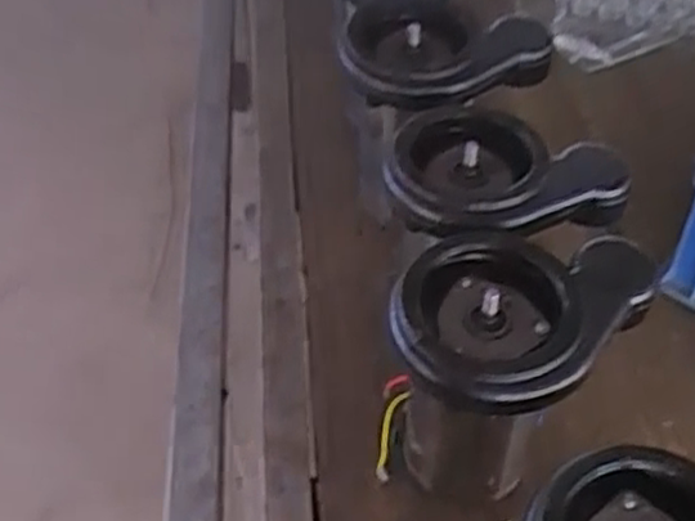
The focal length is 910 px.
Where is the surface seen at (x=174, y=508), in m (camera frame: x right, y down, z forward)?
(-0.121, 0.174, 0.642)

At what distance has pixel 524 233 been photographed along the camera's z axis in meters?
0.61

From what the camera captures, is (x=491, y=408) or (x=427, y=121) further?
(x=427, y=121)

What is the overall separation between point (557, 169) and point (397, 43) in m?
0.22

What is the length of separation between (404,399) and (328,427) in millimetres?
66

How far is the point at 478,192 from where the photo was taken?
2.048 feet

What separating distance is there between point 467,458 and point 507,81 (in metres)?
0.30

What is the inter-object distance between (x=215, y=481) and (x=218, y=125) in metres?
0.38

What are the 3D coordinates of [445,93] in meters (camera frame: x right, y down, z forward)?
(0.077, -0.131, 0.708)

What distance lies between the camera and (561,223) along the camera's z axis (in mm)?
619

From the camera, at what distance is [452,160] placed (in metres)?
0.65

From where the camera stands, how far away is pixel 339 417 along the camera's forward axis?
704 millimetres

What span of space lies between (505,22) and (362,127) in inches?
7.87

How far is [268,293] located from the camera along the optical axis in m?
0.78

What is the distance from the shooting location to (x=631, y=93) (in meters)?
1.21

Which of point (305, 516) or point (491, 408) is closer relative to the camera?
point (491, 408)

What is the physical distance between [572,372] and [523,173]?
0.17 meters

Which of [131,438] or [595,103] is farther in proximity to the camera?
[131,438]

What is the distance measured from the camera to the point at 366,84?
0.69 m

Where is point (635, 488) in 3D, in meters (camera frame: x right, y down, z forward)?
(0.151, 0.119, 0.466)

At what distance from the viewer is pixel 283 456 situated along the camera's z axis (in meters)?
0.67

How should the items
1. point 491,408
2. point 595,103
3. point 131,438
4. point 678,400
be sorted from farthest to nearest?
1. point 131,438
2. point 595,103
3. point 678,400
4. point 491,408

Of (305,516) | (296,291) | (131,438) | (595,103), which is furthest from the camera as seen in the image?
(131,438)
